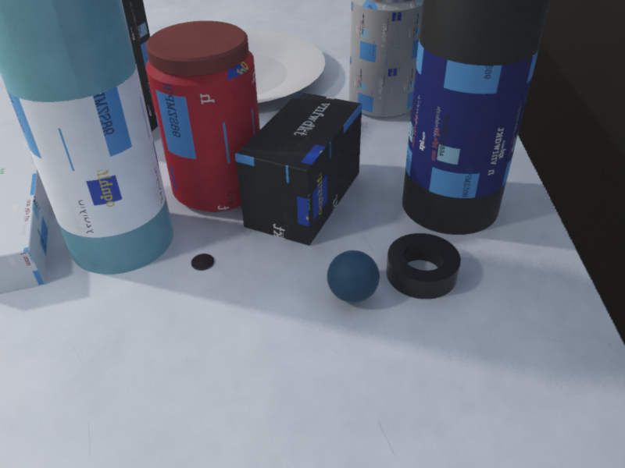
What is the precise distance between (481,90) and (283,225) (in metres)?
0.191

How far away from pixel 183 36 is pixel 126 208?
5.90 inches

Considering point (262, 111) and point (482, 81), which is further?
point (262, 111)

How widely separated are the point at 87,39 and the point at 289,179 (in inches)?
6.89

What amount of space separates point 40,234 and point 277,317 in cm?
21.9

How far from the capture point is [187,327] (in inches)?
16.84

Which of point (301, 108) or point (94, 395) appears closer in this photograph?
point (94, 395)

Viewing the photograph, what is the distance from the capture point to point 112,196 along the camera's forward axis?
1.399 feet

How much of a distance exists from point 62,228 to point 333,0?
2.247 ft

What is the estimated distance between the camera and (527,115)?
1.309 metres

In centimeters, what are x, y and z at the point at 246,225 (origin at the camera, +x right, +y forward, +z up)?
(-5.8, 51.1, 0.8)

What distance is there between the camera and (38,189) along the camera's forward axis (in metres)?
0.513

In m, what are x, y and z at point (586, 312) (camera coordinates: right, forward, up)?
(0.205, 0.432, -0.059)

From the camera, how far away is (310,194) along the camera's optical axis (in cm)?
46.4

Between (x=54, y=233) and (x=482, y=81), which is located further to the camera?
(x=54, y=233)

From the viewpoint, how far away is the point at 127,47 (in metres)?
0.391

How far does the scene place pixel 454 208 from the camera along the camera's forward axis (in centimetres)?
48.5

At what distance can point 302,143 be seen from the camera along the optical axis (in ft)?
1.559

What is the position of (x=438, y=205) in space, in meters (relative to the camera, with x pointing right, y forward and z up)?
(0.107, 0.488, 0.024)

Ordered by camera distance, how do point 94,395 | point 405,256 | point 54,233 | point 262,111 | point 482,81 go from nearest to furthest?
point 94,395
point 482,81
point 405,256
point 54,233
point 262,111

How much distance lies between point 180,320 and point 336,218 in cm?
17.1

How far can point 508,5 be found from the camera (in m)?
0.376

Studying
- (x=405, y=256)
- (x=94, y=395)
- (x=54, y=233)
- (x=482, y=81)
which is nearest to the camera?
(x=94, y=395)
